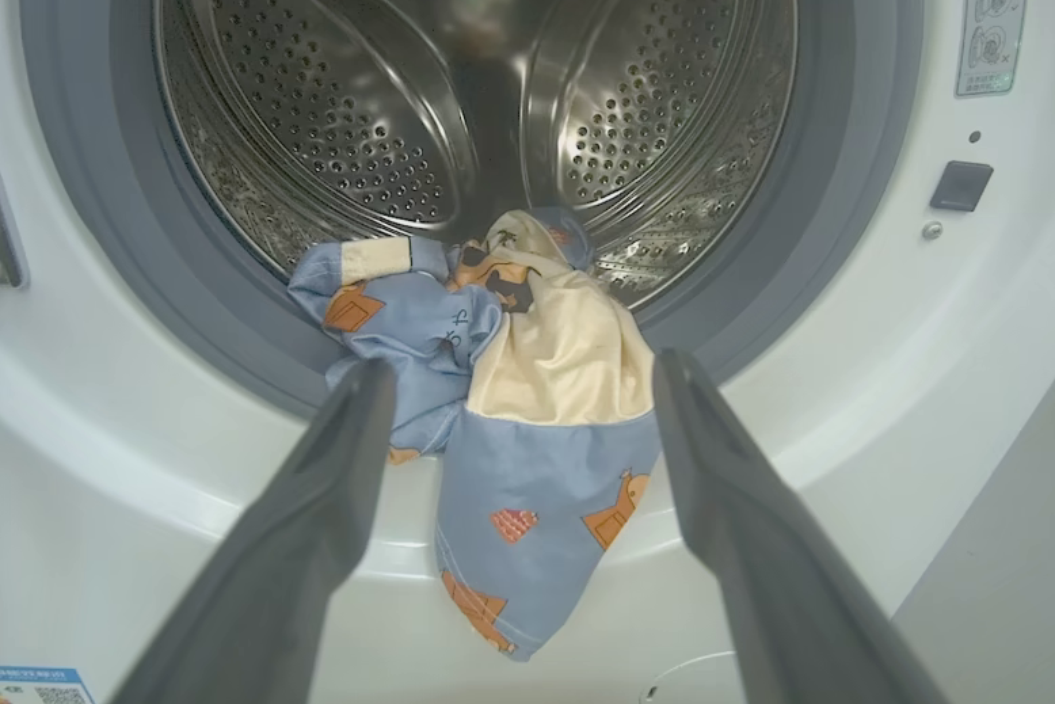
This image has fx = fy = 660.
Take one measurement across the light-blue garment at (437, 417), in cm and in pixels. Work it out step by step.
Actual span ≈ 20.8 cm
Edges: (295, 301), (602, 553)
Span in the image = √((602 − 295)² + (553 − 301)²) = 397 px
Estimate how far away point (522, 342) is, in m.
0.346
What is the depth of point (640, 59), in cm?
61.4
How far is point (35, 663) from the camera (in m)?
0.369
